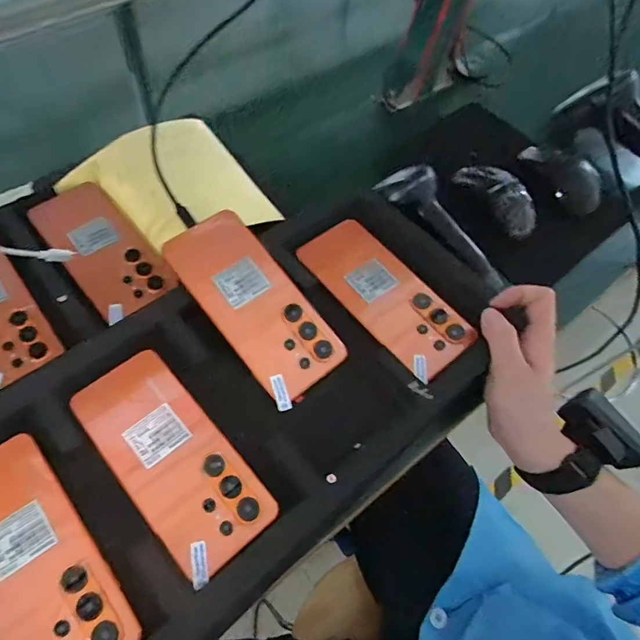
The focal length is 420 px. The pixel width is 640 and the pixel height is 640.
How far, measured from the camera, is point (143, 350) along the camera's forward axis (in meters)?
0.332

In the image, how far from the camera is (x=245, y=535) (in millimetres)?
276

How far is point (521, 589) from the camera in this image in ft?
1.440

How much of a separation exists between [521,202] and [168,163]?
0.383m

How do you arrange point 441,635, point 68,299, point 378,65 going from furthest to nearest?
1. point 378,65
2. point 441,635
3. point 68,299

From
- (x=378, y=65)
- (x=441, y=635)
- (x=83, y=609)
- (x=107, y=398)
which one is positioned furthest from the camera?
(x=378, y=65)

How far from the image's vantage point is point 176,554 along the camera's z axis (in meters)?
0.259

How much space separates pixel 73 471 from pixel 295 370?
0.603ft

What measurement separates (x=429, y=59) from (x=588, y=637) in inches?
26.54

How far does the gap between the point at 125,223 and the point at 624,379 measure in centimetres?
139.1

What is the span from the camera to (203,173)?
45.3 centimetres

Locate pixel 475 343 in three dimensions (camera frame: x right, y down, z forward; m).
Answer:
(0.128, 0.023, 0.377)

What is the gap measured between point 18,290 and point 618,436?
541mm

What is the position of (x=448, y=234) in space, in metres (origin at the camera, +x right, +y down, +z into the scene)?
(0.121, -0.081, 0.446)

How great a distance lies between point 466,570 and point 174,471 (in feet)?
1.172

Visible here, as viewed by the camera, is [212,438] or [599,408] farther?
[599,408]

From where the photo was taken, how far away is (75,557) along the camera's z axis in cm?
24.6

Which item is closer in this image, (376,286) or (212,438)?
(212,438)

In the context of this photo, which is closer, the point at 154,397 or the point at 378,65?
the point at 154,397

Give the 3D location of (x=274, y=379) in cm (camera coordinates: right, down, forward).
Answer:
(-3.9, 4.9, 33.6)

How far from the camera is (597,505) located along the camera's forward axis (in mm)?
358

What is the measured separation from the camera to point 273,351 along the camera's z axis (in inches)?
13.64

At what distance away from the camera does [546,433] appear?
358mm
